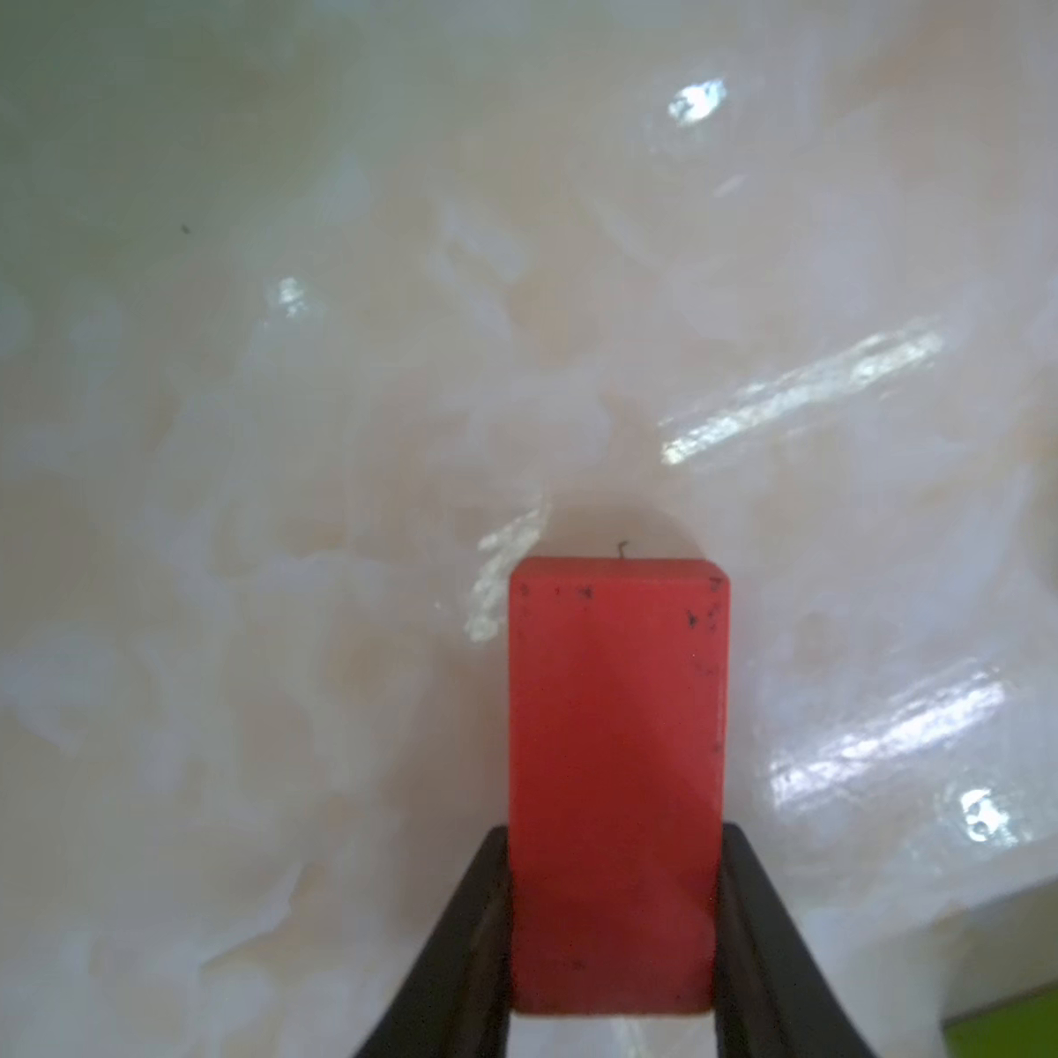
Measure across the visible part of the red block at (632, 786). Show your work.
Physical size ≈ 2.8 cm
Edges: (510, 785), (722, 788)
Size in pixels = √((722 - 510)² + (788 - 785)²) = 212 px
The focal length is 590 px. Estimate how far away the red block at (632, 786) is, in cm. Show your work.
Distance = focal length × physical size / size in pixels = 590 × 2.8 / 212 = 7.8 cm
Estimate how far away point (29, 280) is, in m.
0.088
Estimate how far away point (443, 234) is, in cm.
8.7
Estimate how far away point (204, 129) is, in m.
0.085
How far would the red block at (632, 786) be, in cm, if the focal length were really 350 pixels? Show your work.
Distance = focal length × physical size / size in pixels = 350 × 2.8 / 212 = 4.6 cm
